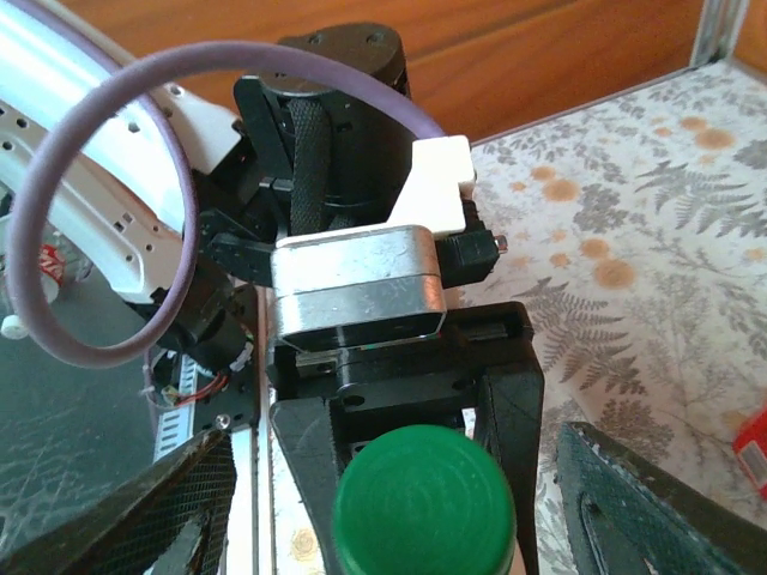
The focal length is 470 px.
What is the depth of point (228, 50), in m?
0.119
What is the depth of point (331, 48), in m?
0.182
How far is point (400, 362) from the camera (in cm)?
16.5
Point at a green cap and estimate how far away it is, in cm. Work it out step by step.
Location: (423, 503)
Edges: (333, 500), (513, 500)
Size in the image = 513 − 333 = 180 px
Actual size ≈ 3.8 cm
Depth = focal length × actual size / size in the image = 470 × 3.8 / 180 = 9.9 cm
